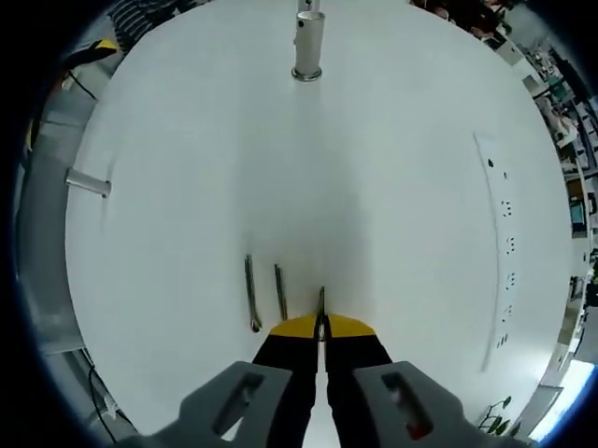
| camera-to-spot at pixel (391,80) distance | 5.3 inches. |
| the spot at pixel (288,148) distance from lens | 4.9 inches. |
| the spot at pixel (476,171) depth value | 5.3 inches. |
